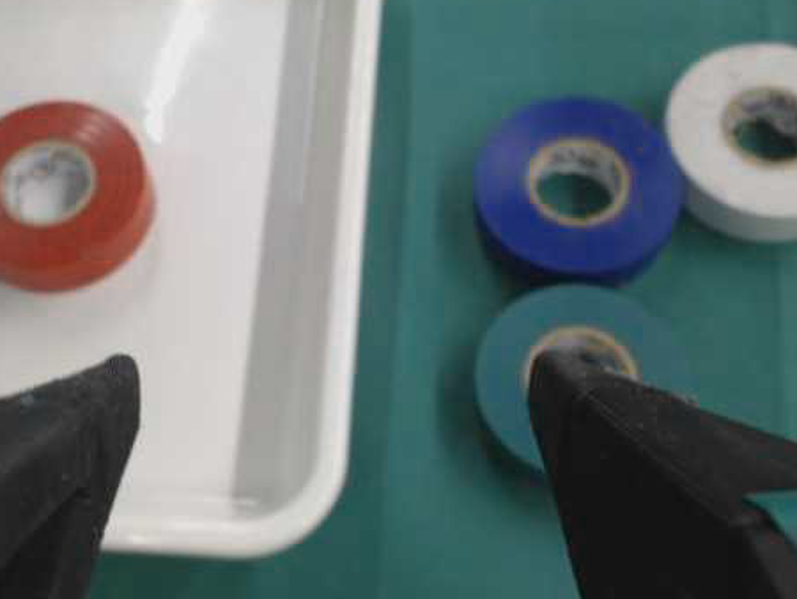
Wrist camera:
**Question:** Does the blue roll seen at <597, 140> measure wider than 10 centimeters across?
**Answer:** No

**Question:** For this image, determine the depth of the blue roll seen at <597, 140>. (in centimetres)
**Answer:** Roughly 42.2 centimeters

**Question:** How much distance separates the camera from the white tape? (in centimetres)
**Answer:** Roughly 40.7 centimeters

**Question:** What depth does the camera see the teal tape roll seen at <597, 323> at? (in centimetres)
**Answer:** Roughly 39.3 centimeters

